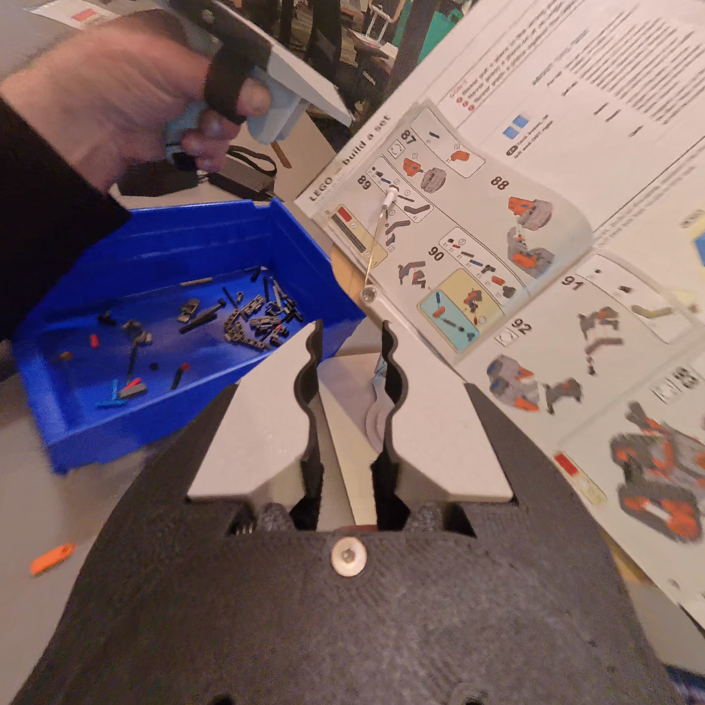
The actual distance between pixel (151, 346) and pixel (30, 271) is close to 12.7 centimeters.
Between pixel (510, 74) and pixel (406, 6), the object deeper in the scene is pixel (406, 6).
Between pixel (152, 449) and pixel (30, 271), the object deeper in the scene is pixel (152, 449).
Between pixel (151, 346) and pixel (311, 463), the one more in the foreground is pixel (311, 463).
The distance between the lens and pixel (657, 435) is 17.8 centimeters.
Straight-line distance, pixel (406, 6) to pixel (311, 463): 327.5 centimeters.
